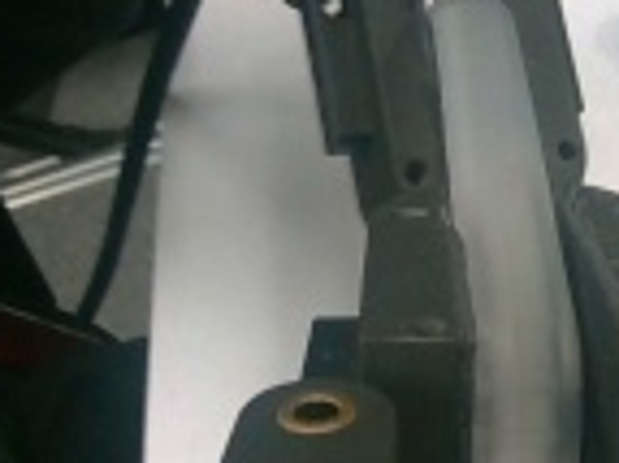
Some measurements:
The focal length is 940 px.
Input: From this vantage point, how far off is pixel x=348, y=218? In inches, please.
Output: That's 12.8 inches.
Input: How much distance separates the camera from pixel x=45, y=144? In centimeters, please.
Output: Roughly 146.7 centimeters from the viewpoint.
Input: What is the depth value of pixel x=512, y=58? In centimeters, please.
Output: The camera is 12.7 centimeters from pixel x=512, y=58.
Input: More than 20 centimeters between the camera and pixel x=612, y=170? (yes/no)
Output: Yes.
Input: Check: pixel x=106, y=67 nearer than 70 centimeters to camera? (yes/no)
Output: No.
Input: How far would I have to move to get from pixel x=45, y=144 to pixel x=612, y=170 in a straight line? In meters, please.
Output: About 1.271 meters, straight-line.
